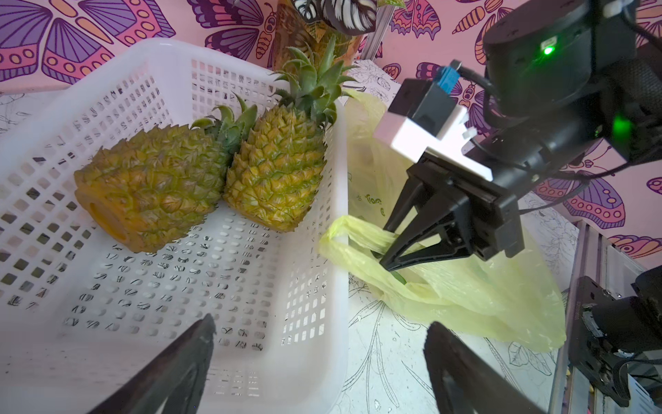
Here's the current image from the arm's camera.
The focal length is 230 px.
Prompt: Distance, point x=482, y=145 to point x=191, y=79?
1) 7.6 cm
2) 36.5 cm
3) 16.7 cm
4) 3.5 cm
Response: 2

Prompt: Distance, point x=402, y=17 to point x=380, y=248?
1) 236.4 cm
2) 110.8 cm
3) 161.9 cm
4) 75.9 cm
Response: 4

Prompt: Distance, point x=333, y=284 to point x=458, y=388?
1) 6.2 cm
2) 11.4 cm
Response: 2

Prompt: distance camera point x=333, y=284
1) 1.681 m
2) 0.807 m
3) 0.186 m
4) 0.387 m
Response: 3

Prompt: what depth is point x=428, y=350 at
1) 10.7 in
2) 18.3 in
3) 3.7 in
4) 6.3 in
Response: 3

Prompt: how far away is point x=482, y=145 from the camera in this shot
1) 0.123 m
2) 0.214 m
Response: 2

